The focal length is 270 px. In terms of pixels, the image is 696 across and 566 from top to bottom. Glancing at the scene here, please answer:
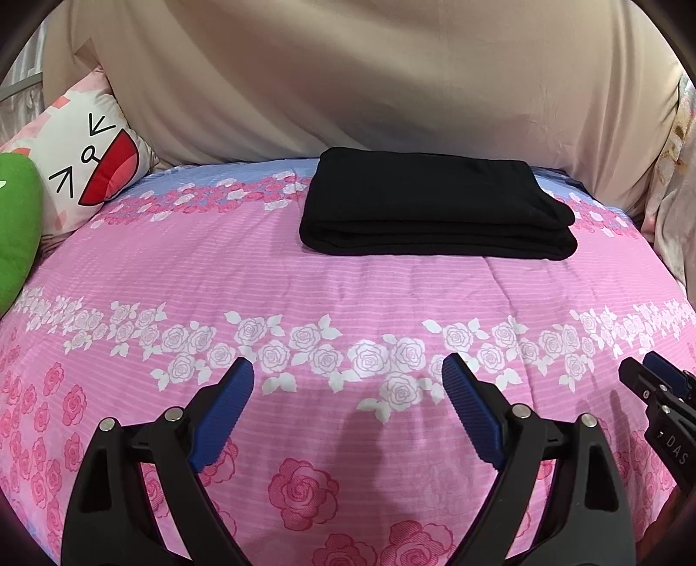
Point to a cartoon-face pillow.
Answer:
[87,161]

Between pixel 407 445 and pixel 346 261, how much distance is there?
164 millimetres

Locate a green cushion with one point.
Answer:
(18,231)

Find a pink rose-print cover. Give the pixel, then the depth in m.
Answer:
(218, 261), 0.251 m

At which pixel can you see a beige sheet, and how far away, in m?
(348, 79), 0.317 m

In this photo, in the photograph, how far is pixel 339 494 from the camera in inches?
4.16

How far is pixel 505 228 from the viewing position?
0.769ft

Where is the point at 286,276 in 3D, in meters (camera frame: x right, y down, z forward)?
(-0.051, -0.007, 0.232)

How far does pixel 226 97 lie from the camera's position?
0.367 meters

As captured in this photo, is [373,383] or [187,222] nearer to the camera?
[373,383]

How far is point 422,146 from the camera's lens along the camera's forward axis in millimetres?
419

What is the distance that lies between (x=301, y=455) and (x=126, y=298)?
23.5cm

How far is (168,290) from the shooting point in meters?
0.220

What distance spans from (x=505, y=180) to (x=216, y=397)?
0.351 metres

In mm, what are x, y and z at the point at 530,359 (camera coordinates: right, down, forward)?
(132, 54, 152)

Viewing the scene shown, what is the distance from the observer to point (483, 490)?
0.096m

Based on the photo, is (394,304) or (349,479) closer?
(349,479)

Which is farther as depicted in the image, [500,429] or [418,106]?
[418,106]

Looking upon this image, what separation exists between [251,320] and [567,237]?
345 millimetres

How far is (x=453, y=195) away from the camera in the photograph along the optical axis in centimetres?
23.6

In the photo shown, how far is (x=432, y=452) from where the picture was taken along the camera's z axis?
0.120 meters
